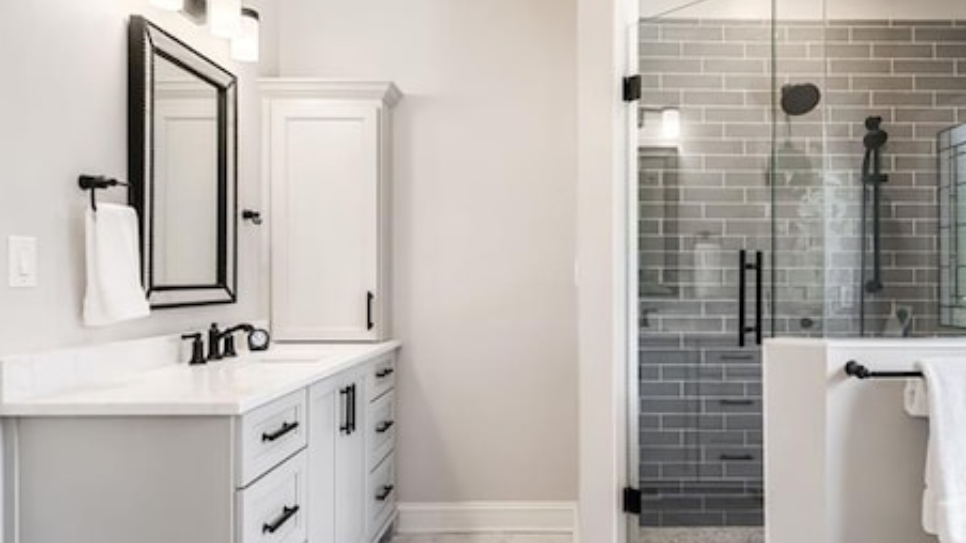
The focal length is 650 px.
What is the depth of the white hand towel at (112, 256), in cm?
184.3
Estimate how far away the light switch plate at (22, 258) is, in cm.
162.0
